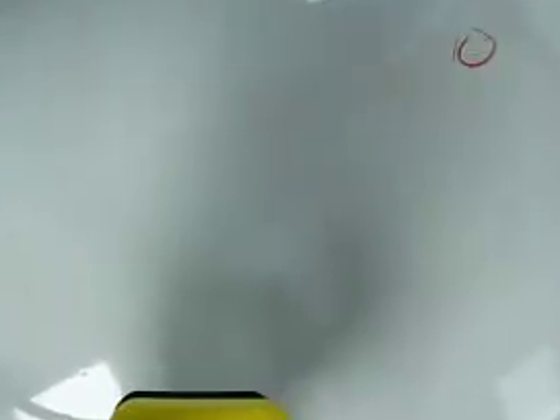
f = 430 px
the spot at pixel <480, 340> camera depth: 7.7 inches.
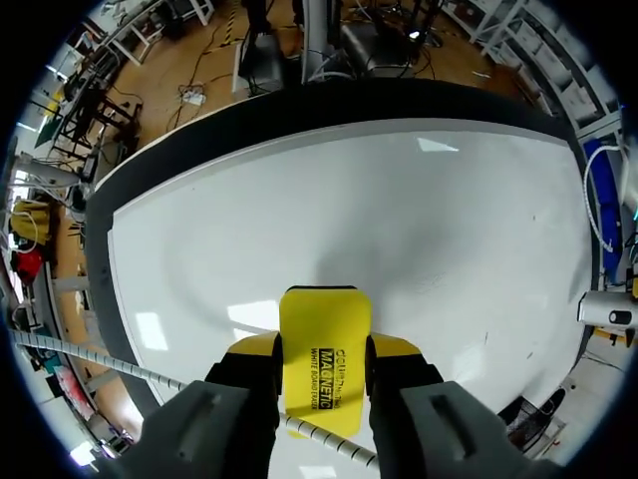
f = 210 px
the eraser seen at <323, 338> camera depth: 3.7 inches.
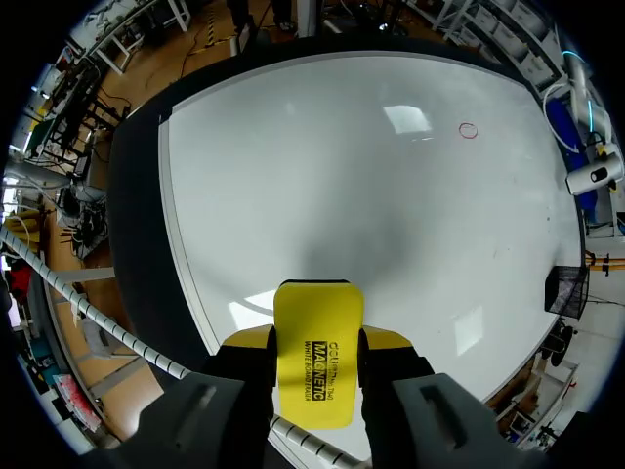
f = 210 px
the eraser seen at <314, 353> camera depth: 3.7 inches.
